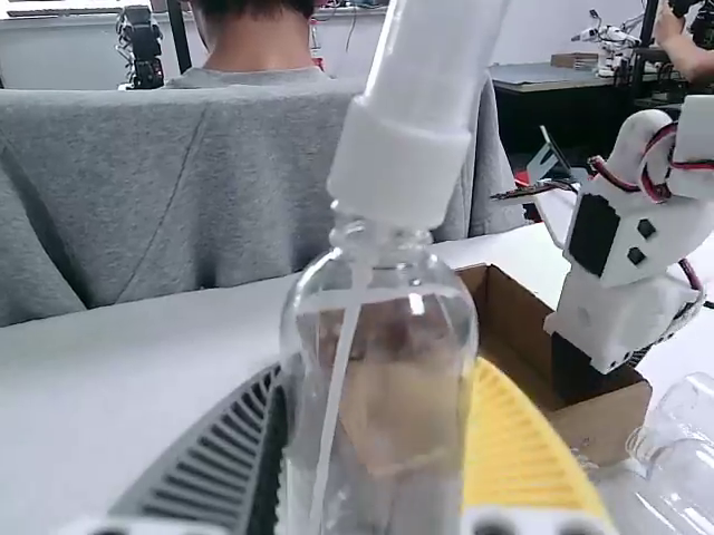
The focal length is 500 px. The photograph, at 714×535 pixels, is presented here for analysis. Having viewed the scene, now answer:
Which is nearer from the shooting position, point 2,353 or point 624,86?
point 2,353

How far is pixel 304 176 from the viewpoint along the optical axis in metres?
0.44

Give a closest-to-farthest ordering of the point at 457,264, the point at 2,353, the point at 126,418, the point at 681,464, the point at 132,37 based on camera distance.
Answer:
the point at 681,464
the point at 126,418
the point at 2,353
the point at 457,264
the point at 132,37

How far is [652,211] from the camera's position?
0.22 meters

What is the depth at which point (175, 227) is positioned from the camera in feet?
1.41

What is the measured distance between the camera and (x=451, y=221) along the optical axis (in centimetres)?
52.9

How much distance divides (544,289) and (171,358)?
0.32 metres

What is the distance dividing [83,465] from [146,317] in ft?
0.50

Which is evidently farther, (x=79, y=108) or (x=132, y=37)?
(x=132, y=37)

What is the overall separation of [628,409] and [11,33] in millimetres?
1806

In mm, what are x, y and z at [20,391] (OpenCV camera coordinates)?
(-236, 86, 353)

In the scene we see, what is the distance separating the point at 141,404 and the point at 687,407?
354 mm

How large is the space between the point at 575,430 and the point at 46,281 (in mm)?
406

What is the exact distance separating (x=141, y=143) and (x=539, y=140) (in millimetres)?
1497

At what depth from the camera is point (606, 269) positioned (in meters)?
0.23

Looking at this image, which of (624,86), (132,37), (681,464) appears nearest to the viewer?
(681,464)

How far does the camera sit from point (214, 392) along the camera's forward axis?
34.7cm

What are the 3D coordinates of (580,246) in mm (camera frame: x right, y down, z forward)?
(109, -11, 247)

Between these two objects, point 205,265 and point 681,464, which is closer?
point 681,464

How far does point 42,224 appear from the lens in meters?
0.41

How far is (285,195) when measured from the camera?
1.458 feet

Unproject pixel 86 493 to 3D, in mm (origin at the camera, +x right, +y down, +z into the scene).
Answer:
(-151, 124, 280)

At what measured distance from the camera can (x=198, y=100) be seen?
39.0cm
